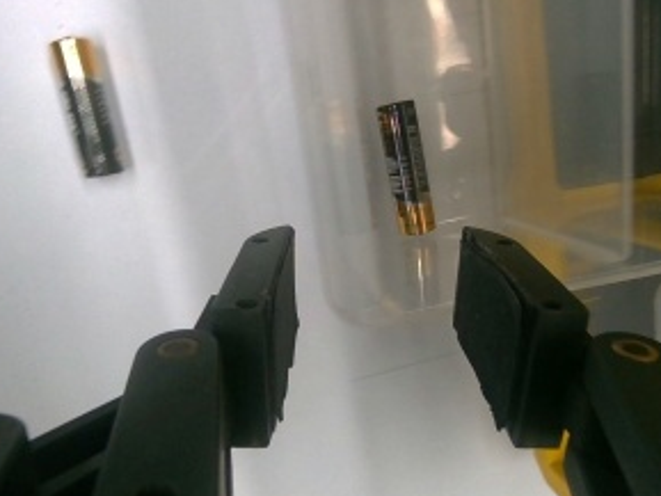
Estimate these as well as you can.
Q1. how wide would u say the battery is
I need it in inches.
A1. 0.6

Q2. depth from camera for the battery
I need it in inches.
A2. 7.5

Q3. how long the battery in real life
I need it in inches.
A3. 2.0

